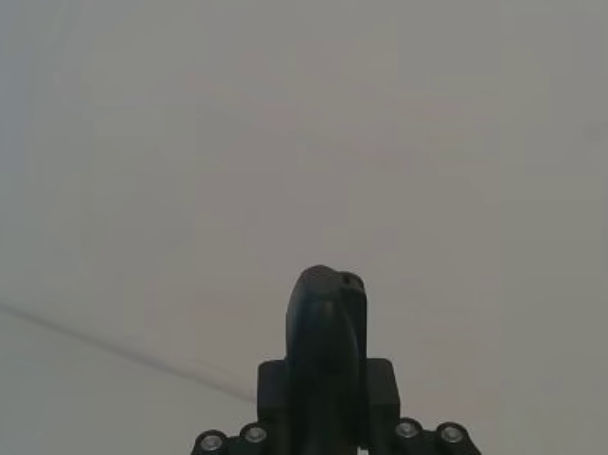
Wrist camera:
The spot at (x=296, y=49) appears at a camera distance of 24 inches.
The camera sees the spot at (x=172, y=10) at a depth of 26 inches.
Relative to the camera, the spot at (x=130, y=360) sits at a depth of 29 inches.
As the crow flies, the spot at (x=172, y=10) to the spot at (x=469, y=352) is 18 inches.
The estimated distance from the spot at (x=364, y=263) to the spot at (x=130, y=360) is 13 inches.
Between the spot at (x=197, y=275) and the spot at (x=467, y=422), the one that lies farther from the camera is the spot at (x=197, y=275).
In this image, the depth of the spot at (x=364, y=263) is roughly 24 inches.
